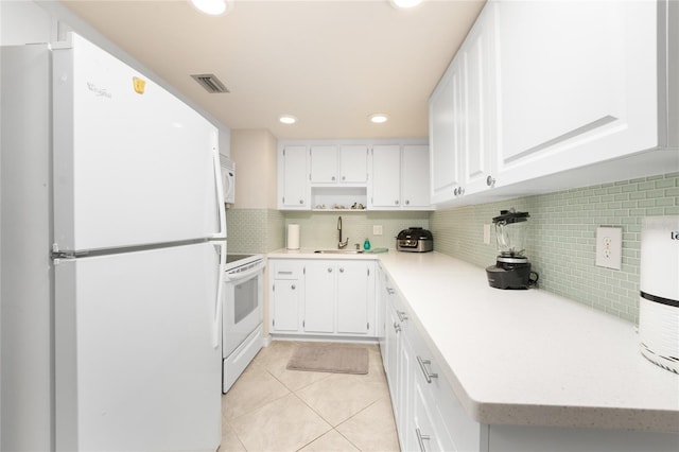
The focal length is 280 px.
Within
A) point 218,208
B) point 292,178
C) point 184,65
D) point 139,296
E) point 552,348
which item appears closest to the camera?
point 552,348

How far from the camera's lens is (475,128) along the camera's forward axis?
128 centimetres

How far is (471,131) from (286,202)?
234 cm

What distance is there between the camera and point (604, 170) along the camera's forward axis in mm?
732

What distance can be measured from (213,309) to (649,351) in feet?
4.89

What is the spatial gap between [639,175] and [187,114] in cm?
156

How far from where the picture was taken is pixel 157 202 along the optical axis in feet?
3.22

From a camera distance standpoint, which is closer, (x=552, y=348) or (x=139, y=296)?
(x=552, y=348)

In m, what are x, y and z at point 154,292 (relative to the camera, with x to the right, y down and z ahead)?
(-0.64, 0.23, 0.97)

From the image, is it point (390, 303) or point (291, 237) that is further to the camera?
point (291, 237)

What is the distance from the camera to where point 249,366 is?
2.49m

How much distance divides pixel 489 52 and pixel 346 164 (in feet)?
7.18

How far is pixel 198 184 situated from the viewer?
124 centimetres

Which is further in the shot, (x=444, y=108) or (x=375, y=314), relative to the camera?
(x=375, y=314)

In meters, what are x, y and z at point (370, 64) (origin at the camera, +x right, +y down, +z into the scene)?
(0.19, -0.97, 1.69)

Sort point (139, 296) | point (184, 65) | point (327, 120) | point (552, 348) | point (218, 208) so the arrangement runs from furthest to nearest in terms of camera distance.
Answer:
point (327, 120) → point (184, 65) → point (218, 208) → point (139, 296) → point (552, 348)

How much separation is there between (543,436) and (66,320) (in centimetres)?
111

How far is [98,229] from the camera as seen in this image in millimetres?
768

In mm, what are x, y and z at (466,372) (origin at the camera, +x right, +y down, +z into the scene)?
(268, 310, 593)

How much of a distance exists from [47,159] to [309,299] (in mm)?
2461

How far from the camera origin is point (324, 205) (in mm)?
3502

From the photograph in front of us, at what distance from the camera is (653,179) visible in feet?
2.66

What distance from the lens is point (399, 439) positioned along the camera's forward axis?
159 cm
